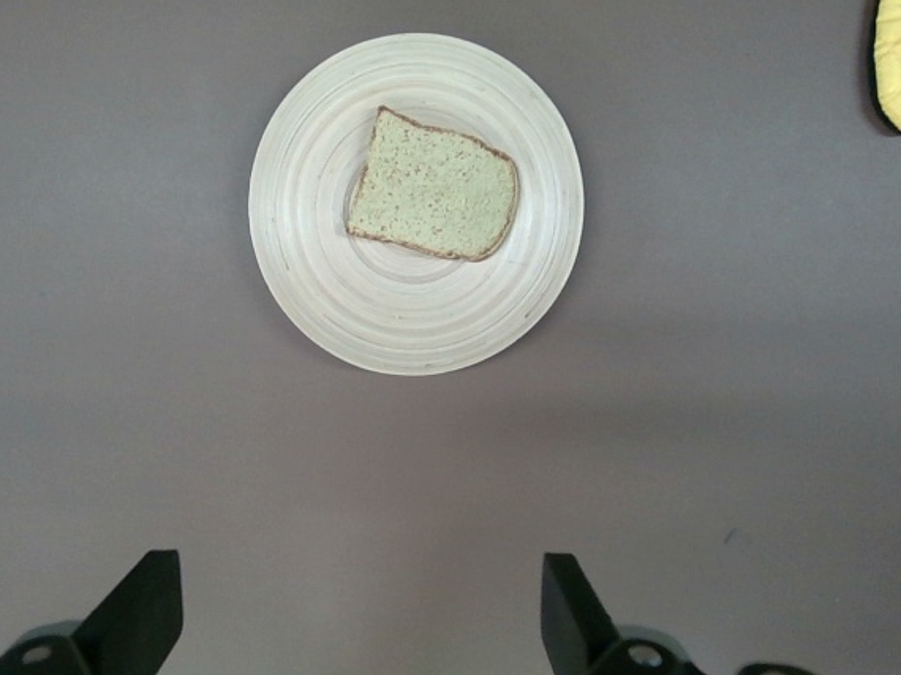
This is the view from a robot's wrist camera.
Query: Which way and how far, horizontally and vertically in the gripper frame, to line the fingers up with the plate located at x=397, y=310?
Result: It's 0.3in right and 2.7in up in the gripper's frame.
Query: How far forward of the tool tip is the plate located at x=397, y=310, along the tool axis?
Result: Close to 16.9in.
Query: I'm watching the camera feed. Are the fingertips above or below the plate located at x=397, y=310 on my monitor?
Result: In the 2D image, the fingertips are below the plate located at x=397, y=310.
